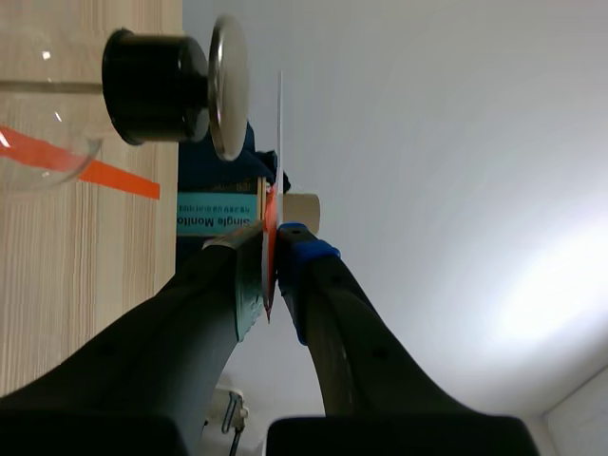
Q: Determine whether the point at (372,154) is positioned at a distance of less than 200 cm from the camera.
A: Yes.
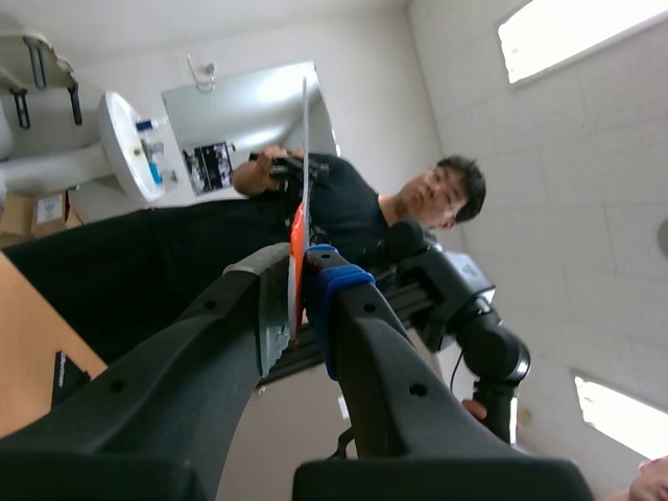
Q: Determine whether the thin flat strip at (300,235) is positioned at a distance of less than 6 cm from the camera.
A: No.
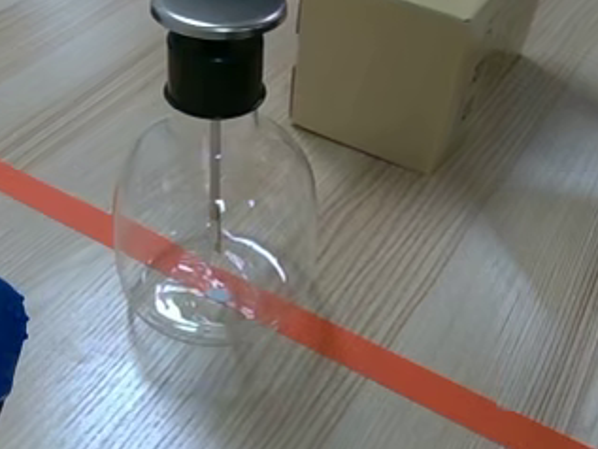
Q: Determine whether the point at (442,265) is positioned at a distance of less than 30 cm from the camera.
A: No.
